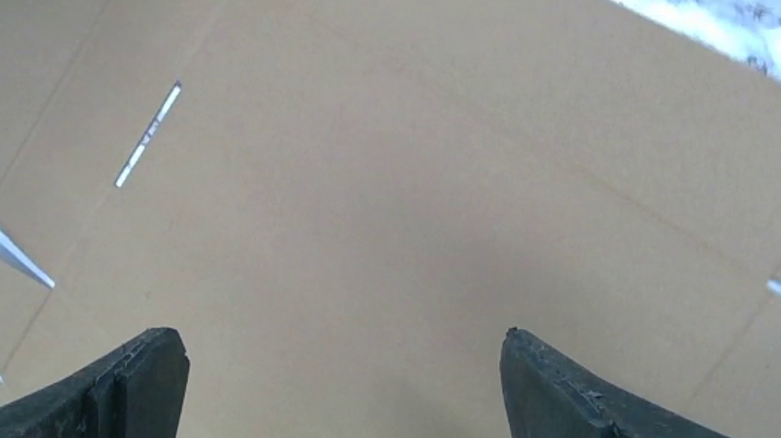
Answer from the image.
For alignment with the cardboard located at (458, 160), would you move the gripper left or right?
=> Right.
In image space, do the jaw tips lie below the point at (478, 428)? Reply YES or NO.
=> NO.
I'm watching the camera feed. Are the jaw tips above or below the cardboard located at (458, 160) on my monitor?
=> Below.
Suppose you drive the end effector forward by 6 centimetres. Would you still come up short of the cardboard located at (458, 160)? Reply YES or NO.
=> YES.
